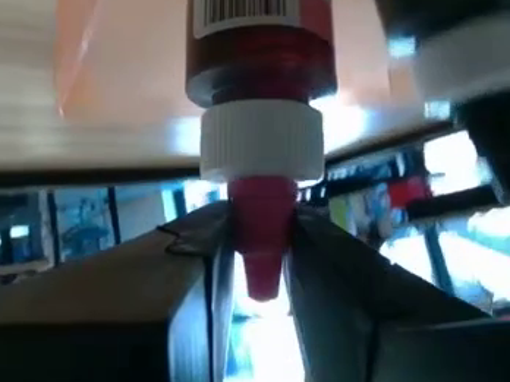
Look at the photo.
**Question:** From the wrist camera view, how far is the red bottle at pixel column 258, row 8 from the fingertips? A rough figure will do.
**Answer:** about 5 centimeters

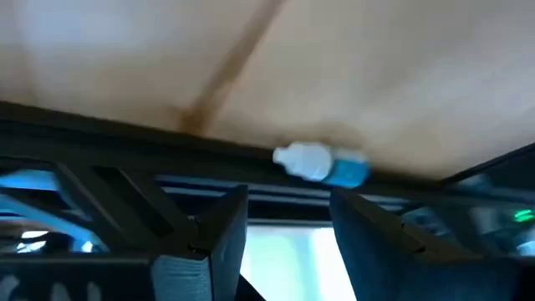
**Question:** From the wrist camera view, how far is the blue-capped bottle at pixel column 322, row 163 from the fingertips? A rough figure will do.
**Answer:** about 4 centimeters

